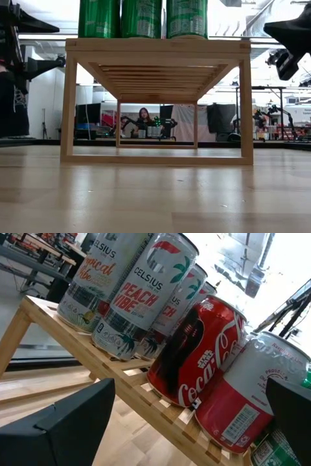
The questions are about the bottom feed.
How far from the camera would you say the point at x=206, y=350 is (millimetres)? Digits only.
213

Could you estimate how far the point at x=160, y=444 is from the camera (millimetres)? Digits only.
466

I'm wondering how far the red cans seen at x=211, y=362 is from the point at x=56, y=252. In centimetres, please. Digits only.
401.3

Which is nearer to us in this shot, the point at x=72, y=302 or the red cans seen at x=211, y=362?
red cans seen at x=211, y=362

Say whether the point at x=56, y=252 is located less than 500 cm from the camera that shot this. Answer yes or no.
Yes.

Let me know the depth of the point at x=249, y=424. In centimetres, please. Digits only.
19.2

